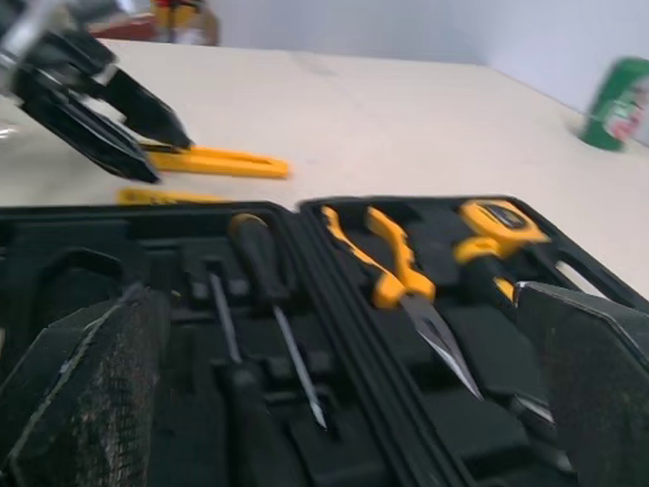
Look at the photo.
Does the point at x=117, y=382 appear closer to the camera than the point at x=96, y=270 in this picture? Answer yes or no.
yes
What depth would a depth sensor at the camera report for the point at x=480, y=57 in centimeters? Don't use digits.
ninety-four centimetres
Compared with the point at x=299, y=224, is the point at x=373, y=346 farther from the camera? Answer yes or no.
no
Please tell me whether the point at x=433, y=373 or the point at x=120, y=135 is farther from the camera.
the point at x=120, y=135
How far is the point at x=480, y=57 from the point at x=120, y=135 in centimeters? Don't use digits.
eighty centimetres
